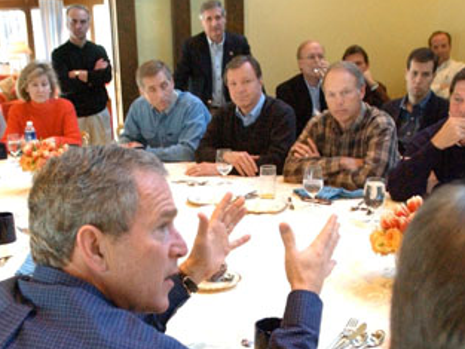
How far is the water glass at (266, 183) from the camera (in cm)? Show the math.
Edge pixels: (268, 164), (267, 198)
Physical size ≈ 15.0 cm
Apparent size = √((268 - 267)² + (198 - 164)²) = 34 px
Focal length ≈ 600 px
Depth = focal length · physical size / apparent size = 600 · 15.0 / 34 = 264.7 cm
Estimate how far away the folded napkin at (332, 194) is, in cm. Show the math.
Edge pixels: (294, 193), (363, 193)
Physical size ≈ 29.7 cm
Apparent size = 363 - 294 = 69 px
Depth = focal length · physical size / apparent size = 600 · 29.7 / 69 = 258.3 cm
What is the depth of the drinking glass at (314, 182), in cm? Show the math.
Edge pixels: (313, 161), (313, 199)
Physical size ≈ 15.0 cm
Apparent size = 199 - 161 = 38 px
Depth = focal length · physical size / apparent size = 600 · 15.0 / 38 = 236.8 cm
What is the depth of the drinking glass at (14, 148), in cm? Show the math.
Edge pixels: (13, 133), (13, 159)
Physical size ≈ 16.4 cm
Apparent size = 159 - 133 = 26 px
Depth = focal length · physical size / apparent size = 600 · 16.4 / 26 = 378.5 cm
